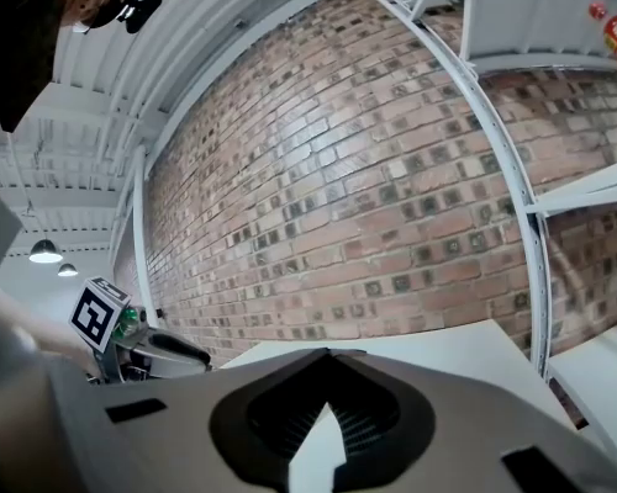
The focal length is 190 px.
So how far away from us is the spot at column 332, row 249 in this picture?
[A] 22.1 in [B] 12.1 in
A
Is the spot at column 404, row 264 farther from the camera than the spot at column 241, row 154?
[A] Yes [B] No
B
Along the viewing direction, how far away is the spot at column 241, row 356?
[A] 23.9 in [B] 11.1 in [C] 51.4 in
A
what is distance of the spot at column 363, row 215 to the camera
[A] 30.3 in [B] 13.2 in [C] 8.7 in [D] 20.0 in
D
